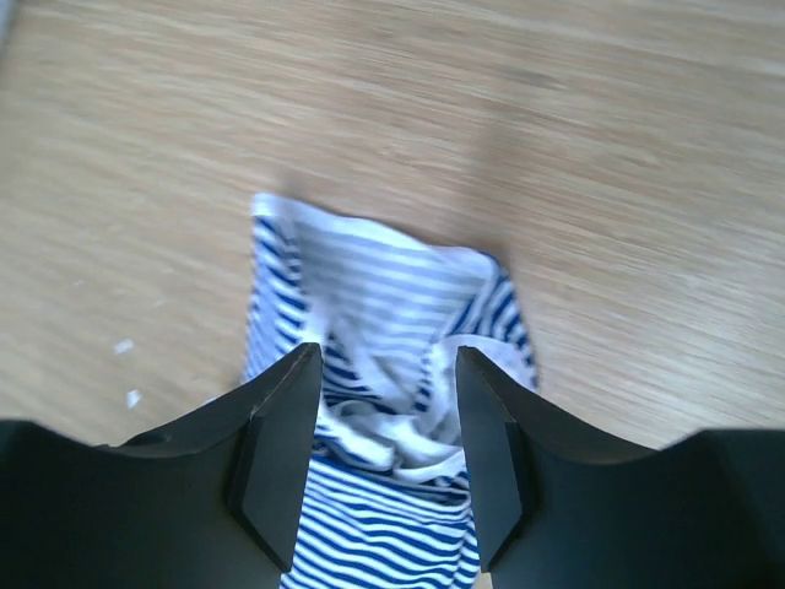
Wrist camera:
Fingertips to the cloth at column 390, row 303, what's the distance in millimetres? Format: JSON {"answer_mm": 120}
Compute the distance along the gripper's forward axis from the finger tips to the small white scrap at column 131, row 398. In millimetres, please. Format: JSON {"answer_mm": 93}
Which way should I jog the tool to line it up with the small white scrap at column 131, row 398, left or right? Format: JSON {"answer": "left"}
